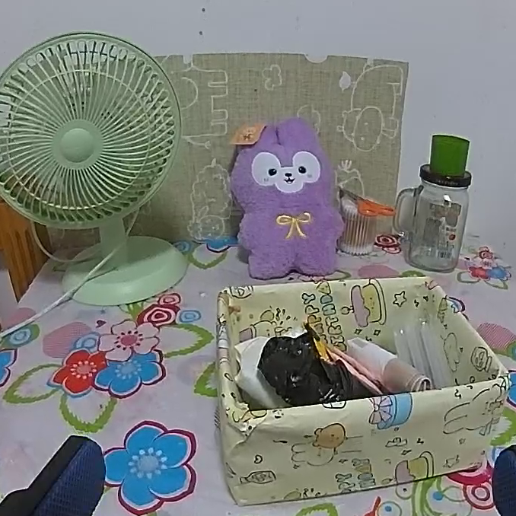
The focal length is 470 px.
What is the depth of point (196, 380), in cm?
43.9
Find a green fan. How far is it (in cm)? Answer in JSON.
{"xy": [81, 123], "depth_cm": 39.2}
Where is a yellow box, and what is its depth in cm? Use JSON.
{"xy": [296, 453], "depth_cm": 28.6}
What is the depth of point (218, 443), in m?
0.37
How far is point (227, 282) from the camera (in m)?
0.60
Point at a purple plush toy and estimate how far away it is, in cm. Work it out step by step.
Position in the image: (283, 185)
Opposite edges: (241, 206), (336, 193)
Size in pixels = √((336 - 241)² + (206 - 193)²) = 96 px
Actual size ≈ 12.8 cm
Distance = focal length · actual size / size in pixels = 470 · 12.8 / 96 = 62.7 cm
